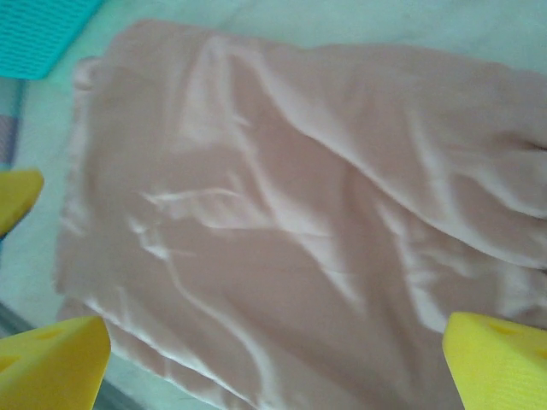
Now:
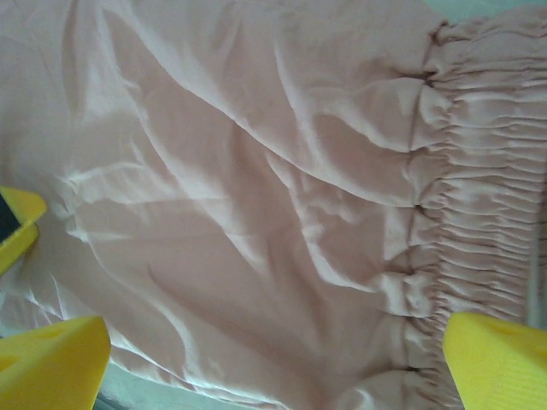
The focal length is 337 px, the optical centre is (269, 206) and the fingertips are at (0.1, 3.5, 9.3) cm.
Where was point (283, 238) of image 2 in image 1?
[382, 280]
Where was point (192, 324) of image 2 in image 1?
[276, 354]
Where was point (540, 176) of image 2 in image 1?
out of view
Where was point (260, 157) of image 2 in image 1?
[368, 202]
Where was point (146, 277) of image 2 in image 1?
[226, 301]
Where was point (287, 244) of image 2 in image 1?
[385, 287]
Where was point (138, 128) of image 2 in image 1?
[241, 160]
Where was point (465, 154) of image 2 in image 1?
out of view
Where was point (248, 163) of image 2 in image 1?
[354, 206]
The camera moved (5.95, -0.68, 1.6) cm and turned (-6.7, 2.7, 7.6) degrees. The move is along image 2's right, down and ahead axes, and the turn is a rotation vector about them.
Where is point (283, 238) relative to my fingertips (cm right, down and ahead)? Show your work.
In image 1: (382, 280)
Lens distortion: small
Without the rotation = (382, 280) rotated by (6.7, -2.7, -7.6) degrees = (369, 225)
Shift in x = 369 − 283 = 86 px
Pixels from centre = 369 − 269 = 100 px
Depth = (focal length × move right − pixels from centre × move ahead) / shift = (337 × 5.95 − 100 × 1.6) / 86 = (2005.15 − 160) / 86 = 1845.15 / 86 = 21.5 cm
Right of the camera = (x − centre x) × depth / focal length = (283 − 269) × 21.5 / 337 = 0.9 cm
Down from the camera = (y − centre y) × depth / focal length = (238 − 206) × 21.5 / 337 = 2.0 cm
Offset = (right, down, depth) − fingertips = (0.9, 2.0, 21.5) − (0.1, 3.5, 9.3) = (0.8, -1.5, 12.2) cm
If I closed now, would that point be between the fingertips? no
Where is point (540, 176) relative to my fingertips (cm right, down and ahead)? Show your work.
In image 1: out of view, so can't triangulate
Depth by eye ≈ 14.3 cm
Right of the camera ≈ 11.7 cm
Down from the camera ≈ -1.3 cm
Offset = (right, down, depth) − fingertips = (11.7, -1.3, 14.3) − (0.1, 3.5, 9.3) = (11.6, -4.8, 5.0) cm
If I closed now, would that point be between the fingertips? no
